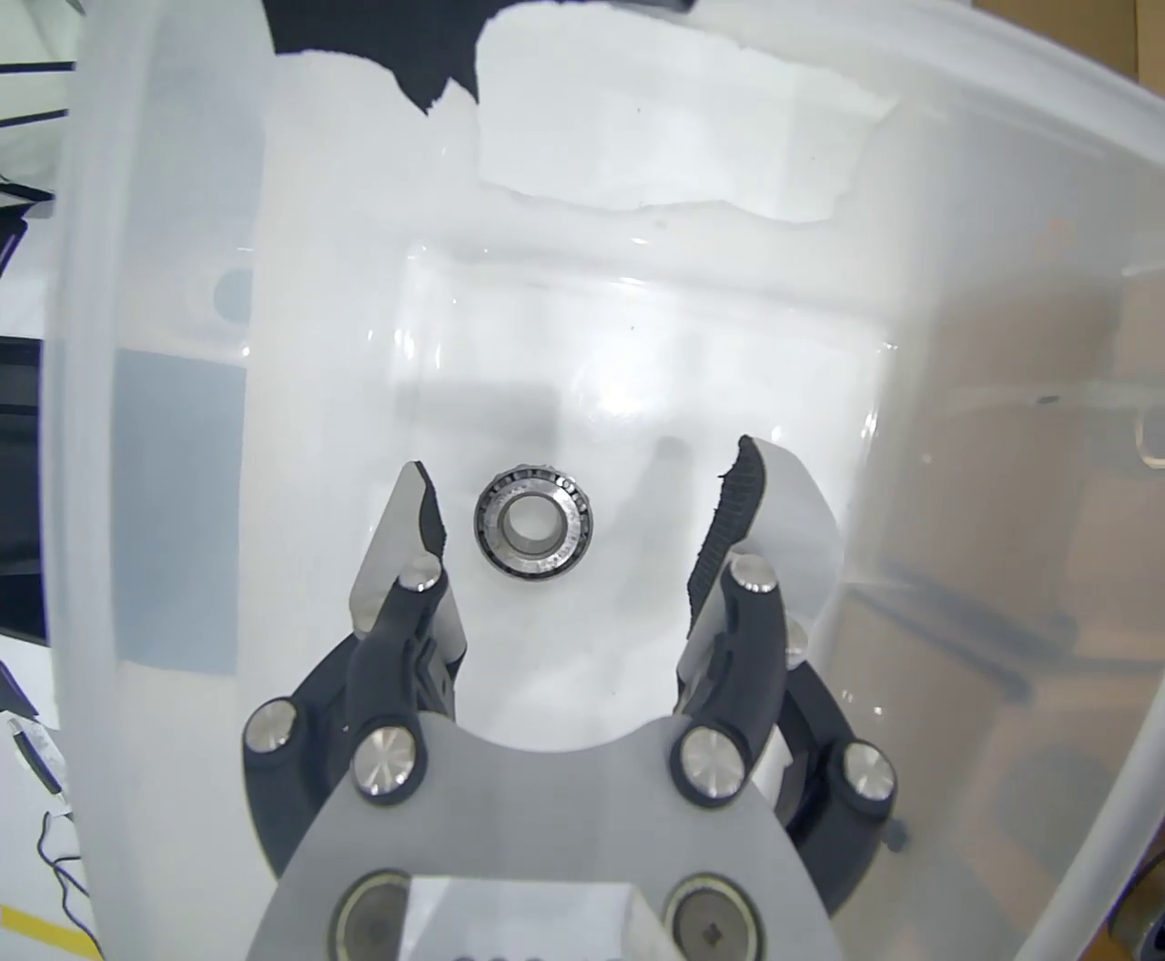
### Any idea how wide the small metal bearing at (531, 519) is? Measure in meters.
0.036

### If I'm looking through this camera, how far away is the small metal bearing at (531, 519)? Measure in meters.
0.139

